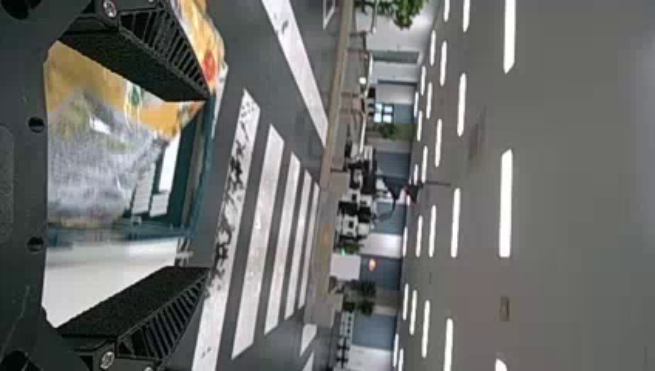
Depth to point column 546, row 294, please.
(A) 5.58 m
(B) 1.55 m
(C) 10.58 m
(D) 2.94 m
D

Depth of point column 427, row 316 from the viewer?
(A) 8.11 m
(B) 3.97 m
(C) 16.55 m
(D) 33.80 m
A

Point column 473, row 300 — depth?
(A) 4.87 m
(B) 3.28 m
A

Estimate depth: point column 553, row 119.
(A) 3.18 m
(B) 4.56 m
A

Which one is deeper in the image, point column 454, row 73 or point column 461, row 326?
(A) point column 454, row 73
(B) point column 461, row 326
A

